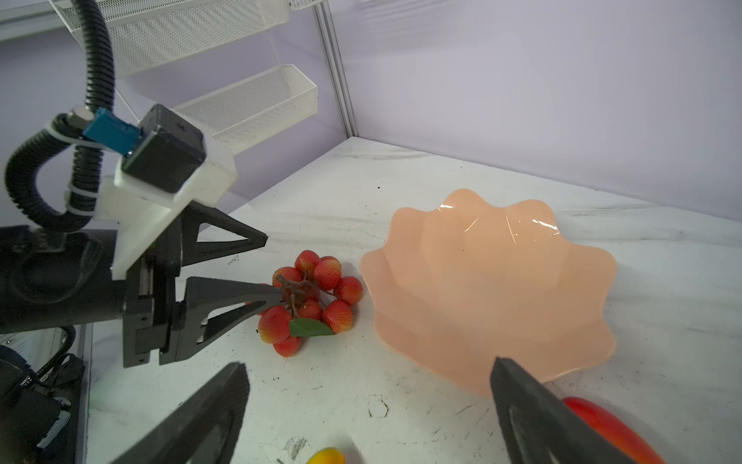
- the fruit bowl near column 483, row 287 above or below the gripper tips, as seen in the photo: above
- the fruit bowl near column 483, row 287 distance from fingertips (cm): 28
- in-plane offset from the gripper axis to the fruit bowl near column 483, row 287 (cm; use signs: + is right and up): [15, -13]
